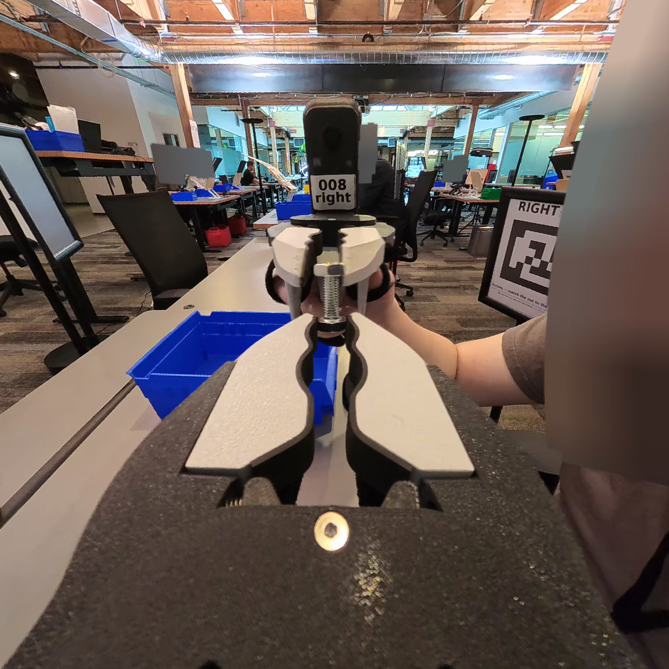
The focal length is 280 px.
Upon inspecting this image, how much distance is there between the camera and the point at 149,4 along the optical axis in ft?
13.485

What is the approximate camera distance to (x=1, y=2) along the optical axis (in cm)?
325.5

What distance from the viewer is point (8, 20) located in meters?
3.471

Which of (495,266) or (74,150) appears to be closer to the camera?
(495,266)

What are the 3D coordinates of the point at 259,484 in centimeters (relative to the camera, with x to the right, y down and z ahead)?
(-1.6, 3.2, 5.9)

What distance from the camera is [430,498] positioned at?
6.0 cm

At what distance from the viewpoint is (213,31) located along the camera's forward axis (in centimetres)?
443.8

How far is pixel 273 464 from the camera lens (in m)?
0.066

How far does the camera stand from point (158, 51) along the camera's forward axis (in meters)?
4.451

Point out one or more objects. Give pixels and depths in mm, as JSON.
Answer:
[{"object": "silver bolt", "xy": [329, 293], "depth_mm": 123}, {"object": "grey table", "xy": [72, 416], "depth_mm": 461}, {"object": "blue bin", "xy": [202, 347], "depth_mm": 591}, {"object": "silver nut", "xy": [329, 320], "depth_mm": 130}]

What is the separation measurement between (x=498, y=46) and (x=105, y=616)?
6.840 metres

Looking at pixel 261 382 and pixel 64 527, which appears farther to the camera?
pixel 64 527

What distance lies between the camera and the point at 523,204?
0.655m

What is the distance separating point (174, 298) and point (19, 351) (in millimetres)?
1710

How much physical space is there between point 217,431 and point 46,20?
701.3cm

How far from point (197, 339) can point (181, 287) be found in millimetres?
989

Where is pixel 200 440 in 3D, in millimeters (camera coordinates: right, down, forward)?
(-33, 26, 69)

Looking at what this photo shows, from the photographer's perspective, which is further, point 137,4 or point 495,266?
point 137,4
